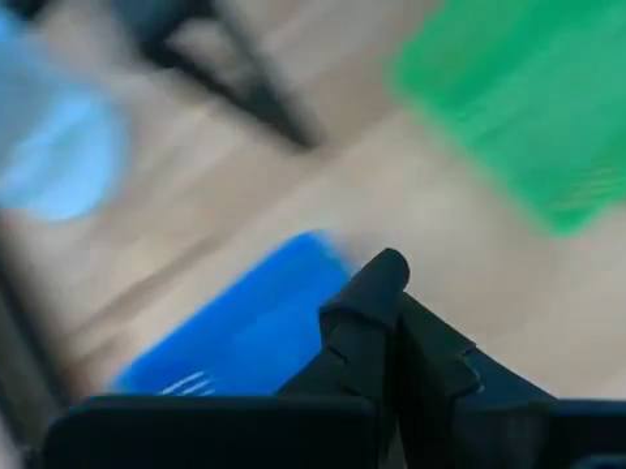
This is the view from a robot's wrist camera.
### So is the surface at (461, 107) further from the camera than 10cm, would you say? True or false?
true

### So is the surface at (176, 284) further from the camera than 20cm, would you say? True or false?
true

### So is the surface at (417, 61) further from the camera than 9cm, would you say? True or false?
true

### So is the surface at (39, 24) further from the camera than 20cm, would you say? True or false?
true

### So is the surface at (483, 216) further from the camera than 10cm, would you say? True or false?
true

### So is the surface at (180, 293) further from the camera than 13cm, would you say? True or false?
true

